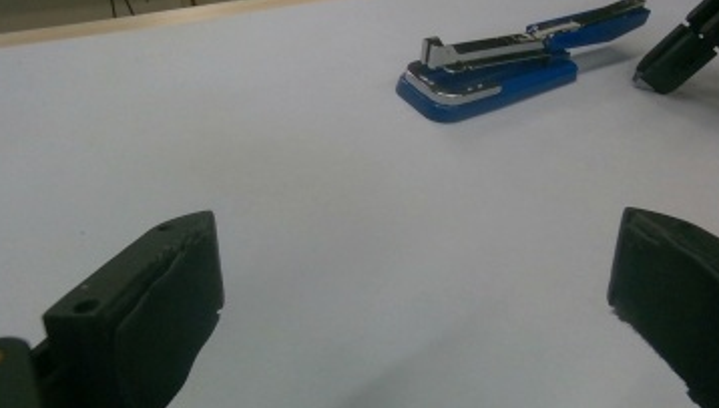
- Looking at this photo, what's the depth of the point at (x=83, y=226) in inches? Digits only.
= 7.9
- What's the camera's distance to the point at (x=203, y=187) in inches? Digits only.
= 8.7
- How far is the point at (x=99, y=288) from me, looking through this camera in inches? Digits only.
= 2.6
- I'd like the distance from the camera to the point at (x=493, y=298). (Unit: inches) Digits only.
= 7.0
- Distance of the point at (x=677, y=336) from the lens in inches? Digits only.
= 2.9
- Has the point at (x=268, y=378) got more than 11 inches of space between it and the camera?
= no
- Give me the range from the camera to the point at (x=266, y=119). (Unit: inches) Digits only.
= 10.5
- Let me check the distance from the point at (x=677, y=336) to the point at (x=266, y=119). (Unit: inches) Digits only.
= 9.3
